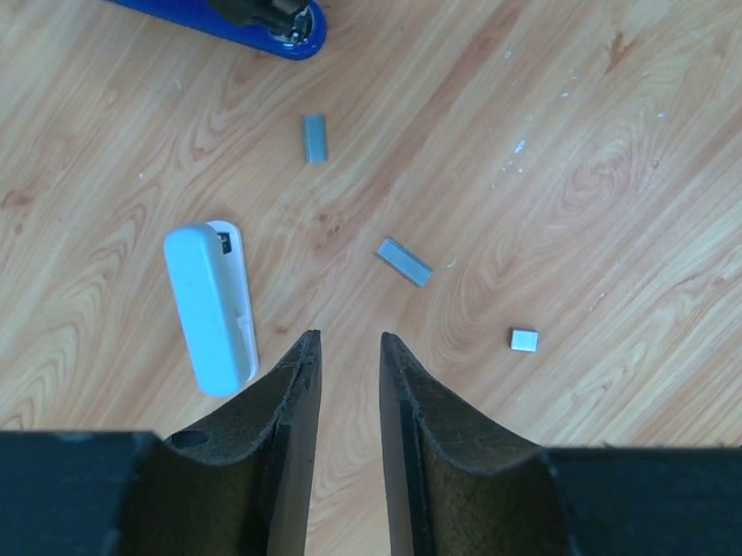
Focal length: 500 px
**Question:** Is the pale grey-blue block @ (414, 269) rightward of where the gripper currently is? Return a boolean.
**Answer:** true

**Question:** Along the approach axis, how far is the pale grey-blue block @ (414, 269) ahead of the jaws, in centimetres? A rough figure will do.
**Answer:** 12cm

